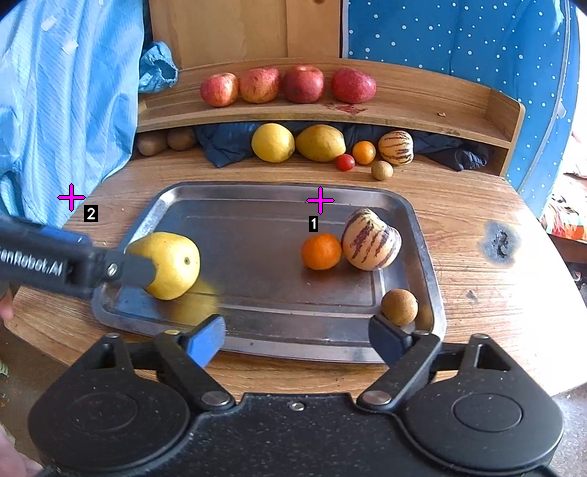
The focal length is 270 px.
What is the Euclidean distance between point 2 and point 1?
0.363 meters
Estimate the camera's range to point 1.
0.300 meters
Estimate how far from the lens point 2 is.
0.301 meters
